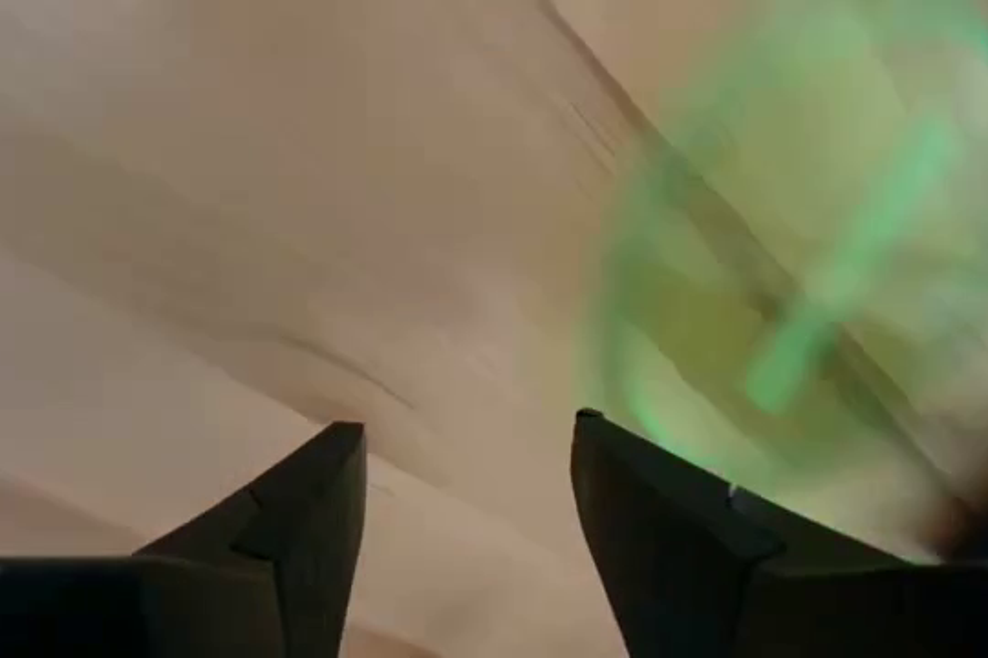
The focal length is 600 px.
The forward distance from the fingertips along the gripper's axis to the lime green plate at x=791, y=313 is 5.4 centimetres.
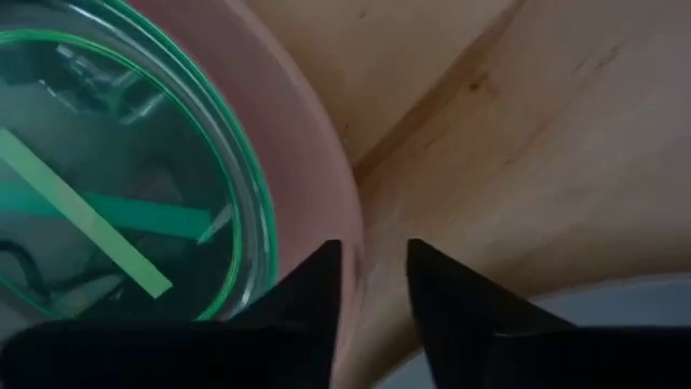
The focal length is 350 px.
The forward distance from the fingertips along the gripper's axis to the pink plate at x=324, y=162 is 1.5 centimetres.
